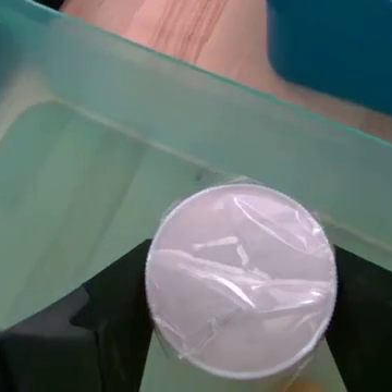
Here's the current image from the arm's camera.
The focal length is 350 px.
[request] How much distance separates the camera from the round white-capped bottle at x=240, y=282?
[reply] 0.081 metres
